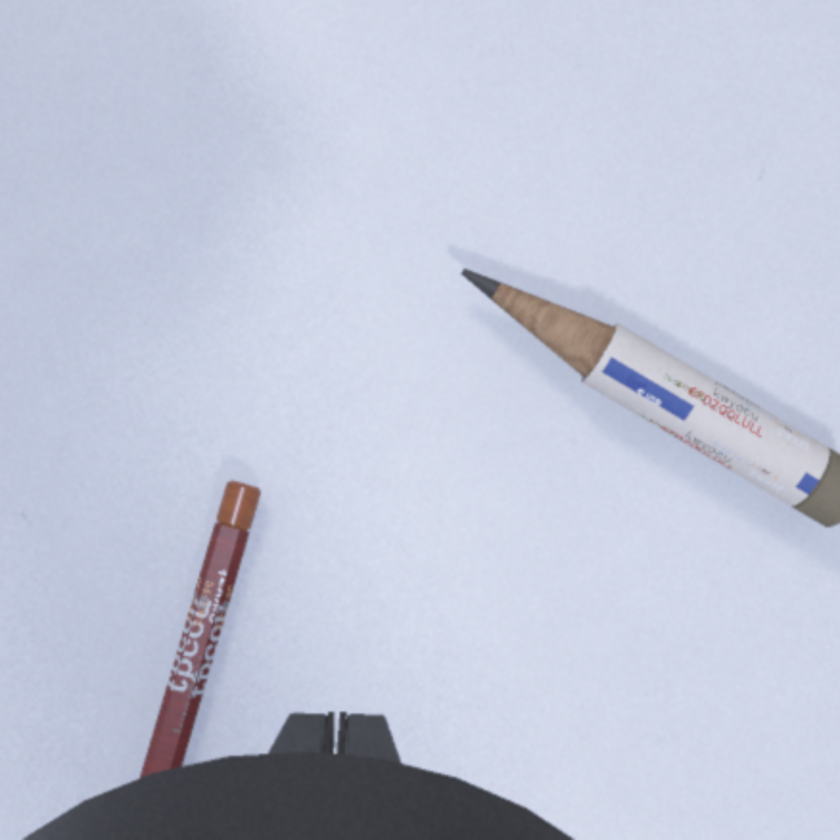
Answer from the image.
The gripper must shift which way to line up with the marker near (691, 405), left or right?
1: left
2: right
2
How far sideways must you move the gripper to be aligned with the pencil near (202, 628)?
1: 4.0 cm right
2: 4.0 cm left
2
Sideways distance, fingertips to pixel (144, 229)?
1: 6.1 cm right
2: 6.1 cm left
2
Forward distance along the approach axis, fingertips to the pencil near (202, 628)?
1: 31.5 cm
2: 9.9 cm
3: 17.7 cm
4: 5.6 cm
2
